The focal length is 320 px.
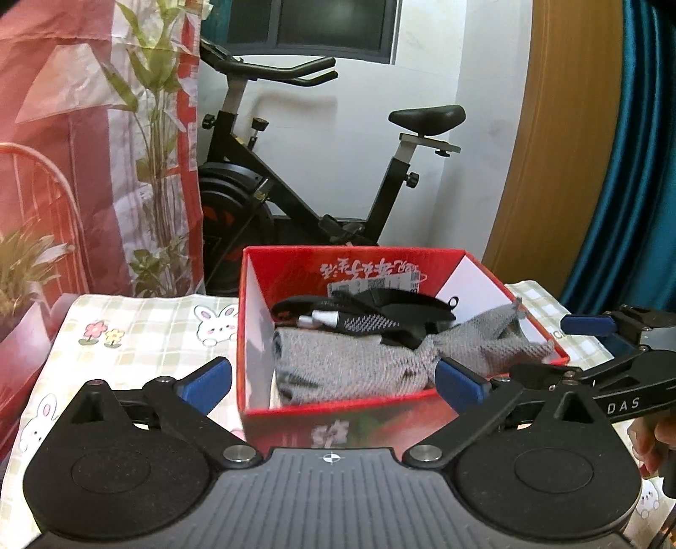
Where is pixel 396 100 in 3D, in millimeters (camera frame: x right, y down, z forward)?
(251, -730, 1076)

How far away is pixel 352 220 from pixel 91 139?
34.76 inches

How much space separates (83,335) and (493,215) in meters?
1.01

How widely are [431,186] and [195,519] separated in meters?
1.38

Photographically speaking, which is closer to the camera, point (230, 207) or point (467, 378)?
point (467, 378)

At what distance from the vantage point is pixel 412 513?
4.3cm

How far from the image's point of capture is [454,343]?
0.955 feet

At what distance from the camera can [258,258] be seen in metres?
0.37

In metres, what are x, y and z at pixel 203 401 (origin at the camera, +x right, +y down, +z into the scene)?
(-0.048, 0.043, 0.104)

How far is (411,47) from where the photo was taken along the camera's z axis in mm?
950

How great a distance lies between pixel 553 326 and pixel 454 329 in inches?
13.52

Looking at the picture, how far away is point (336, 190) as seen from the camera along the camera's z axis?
127.2 cm

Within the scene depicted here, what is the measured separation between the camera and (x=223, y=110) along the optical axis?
852mm

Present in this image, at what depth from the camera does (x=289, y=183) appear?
1255 millimetres

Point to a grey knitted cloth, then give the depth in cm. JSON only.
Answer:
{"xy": [359, 363], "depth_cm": 23.9}

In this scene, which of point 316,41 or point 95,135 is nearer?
point 95,135

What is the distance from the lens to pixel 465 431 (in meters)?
0.07

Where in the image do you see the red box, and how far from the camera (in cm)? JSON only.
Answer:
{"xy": [338, 418], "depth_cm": 19.8}

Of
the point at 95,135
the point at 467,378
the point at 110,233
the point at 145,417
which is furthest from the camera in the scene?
the point at 110,233
